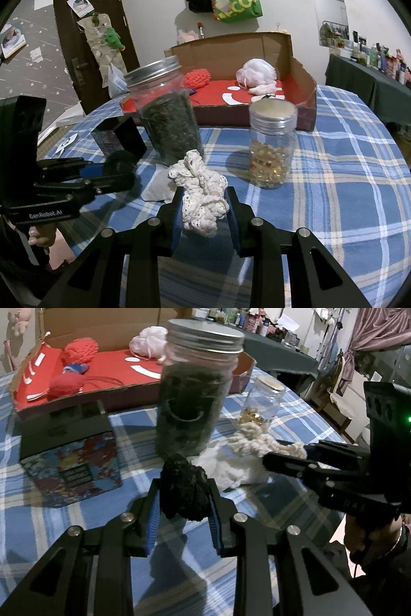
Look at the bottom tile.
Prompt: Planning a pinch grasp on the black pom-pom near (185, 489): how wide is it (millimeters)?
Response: 30

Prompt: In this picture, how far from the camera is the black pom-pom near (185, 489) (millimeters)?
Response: 98

